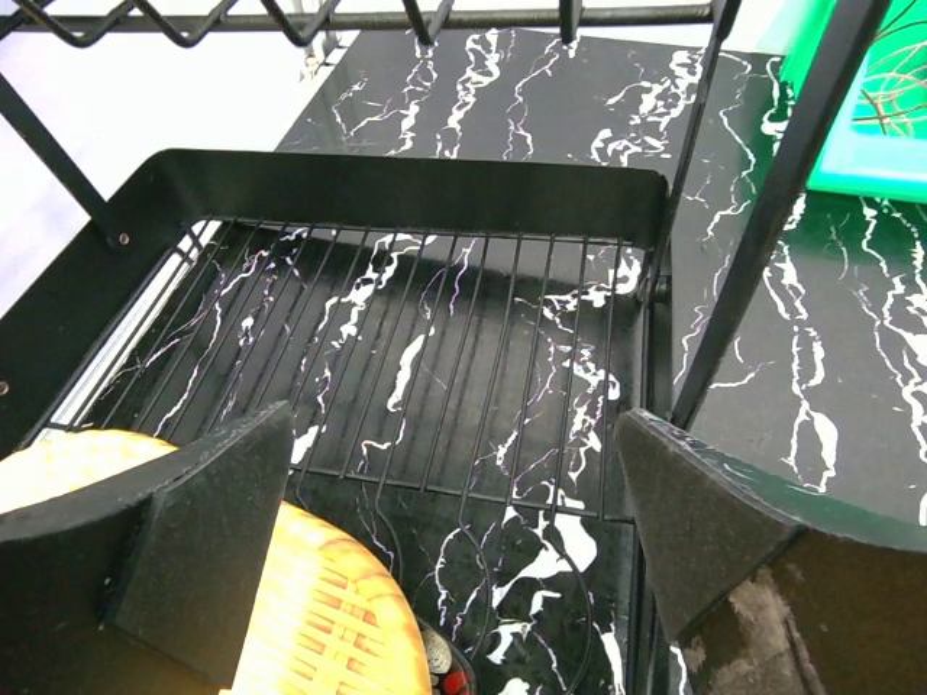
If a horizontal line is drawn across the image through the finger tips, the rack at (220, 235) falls above it.
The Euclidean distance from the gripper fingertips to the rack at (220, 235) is 261 mm.
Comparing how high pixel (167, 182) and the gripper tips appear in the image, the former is higher.
